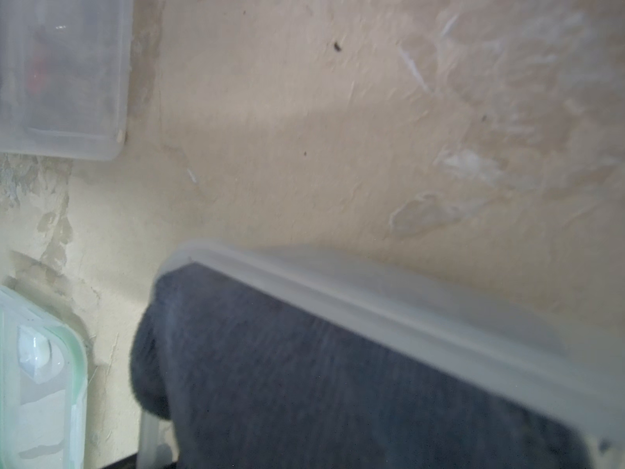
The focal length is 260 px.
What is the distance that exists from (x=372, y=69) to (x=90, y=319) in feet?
0.844

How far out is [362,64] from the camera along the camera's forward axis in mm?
120

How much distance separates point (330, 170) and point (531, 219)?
81 millimetres

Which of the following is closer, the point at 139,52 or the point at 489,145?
the point at 489,145

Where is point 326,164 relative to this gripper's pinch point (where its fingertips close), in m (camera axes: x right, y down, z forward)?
(0.013, -0.081, 0.032)

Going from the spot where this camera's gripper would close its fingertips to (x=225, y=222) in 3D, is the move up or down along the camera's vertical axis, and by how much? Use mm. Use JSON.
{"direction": "up", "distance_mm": 56}

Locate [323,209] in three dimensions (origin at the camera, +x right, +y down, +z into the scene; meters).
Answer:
(0.005, -0.011, 0.129)

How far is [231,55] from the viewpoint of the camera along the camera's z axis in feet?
0.460

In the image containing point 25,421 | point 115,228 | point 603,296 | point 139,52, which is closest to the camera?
point 603,296

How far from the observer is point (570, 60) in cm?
10.2

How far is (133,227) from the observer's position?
0.178 m

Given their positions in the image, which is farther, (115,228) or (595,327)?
(115,228)

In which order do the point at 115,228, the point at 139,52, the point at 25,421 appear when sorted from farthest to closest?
the point at 25,421 → the point at 115,228 → the point at 139,52

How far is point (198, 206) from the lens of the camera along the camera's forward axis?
0.155m

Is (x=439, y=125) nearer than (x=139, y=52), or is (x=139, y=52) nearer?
(x=439, y=125)

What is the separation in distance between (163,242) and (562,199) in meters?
0.201

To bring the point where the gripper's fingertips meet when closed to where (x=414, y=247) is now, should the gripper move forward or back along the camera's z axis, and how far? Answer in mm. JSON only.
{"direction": "forward", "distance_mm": 24}

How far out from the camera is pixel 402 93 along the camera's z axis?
11.7cm

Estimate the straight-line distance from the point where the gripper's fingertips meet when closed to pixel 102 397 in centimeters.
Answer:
20.6

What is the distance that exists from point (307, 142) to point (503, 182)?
0.271 feet

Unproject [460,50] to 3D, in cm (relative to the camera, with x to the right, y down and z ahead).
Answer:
(5.9, -6.9, 11.1)

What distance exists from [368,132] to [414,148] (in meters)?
0.021

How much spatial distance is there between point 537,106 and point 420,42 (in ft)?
0.164

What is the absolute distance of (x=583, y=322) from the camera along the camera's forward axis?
0.347 feet

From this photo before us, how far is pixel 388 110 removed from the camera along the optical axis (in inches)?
4.67

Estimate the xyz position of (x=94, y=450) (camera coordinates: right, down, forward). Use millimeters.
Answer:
(-181, 167, 206)

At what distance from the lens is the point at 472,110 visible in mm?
111
